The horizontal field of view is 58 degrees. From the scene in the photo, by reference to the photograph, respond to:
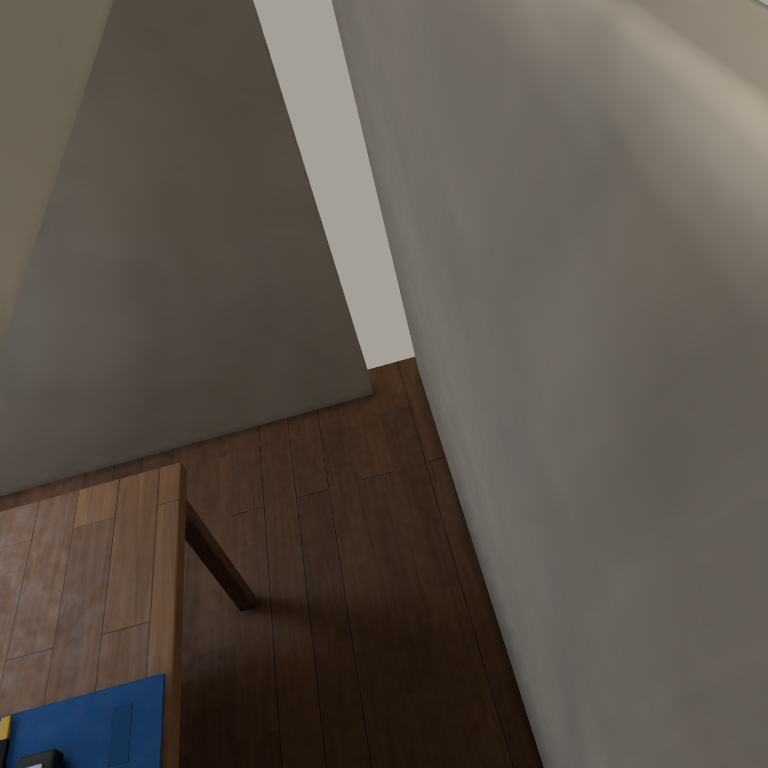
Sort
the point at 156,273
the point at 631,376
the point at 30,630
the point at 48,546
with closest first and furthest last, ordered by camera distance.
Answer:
the point at 631,376 < the point at 30,630 < the point at 48,546 < the point at 156,273

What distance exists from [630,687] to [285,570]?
223.1 cm

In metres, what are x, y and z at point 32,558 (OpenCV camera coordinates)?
(-1.018, 0.505, 2.021)

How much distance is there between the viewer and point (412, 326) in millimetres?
2667

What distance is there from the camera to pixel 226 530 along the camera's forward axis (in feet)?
9.415

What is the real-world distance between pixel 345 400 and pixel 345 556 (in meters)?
0.802

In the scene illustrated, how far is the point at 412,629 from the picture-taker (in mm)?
2422

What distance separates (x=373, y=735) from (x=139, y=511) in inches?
40.12

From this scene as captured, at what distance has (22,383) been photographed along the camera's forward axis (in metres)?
2.823

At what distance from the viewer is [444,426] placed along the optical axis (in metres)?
2.347

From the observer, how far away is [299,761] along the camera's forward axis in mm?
2201

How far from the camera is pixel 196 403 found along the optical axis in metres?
3.069

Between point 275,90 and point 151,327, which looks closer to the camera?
point 275,90

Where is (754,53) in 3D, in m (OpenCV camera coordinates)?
(0.122, -0.108, 0.229)

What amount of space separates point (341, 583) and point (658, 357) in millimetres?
2411

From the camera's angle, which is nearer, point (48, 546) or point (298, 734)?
point (48, 546)

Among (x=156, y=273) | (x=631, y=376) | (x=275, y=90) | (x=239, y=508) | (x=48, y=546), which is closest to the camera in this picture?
(x=631, y=376)

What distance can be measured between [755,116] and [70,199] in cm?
247.6

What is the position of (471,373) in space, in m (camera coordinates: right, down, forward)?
(0.140, -0.017, 1.116)

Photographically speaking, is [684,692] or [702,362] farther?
[684,692]

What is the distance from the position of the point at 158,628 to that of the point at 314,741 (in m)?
0.772

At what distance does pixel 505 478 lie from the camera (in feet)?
3.439

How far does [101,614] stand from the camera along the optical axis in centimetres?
184.6
